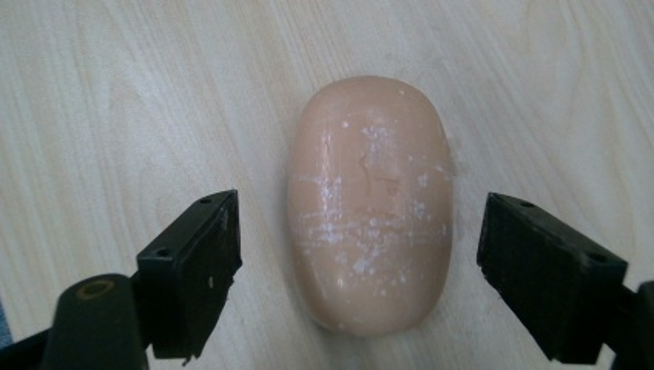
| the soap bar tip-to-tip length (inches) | 4 |
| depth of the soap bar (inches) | 4 |
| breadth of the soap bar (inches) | 2 |
